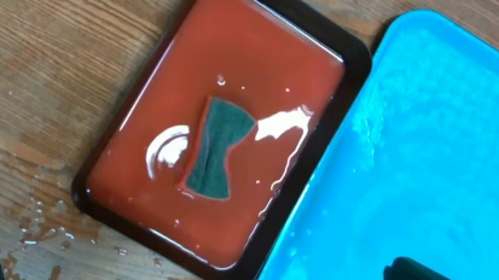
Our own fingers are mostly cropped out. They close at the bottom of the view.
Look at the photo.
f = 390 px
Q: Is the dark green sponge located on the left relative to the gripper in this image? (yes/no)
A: no
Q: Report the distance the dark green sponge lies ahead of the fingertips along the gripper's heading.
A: 27.1 centimeters
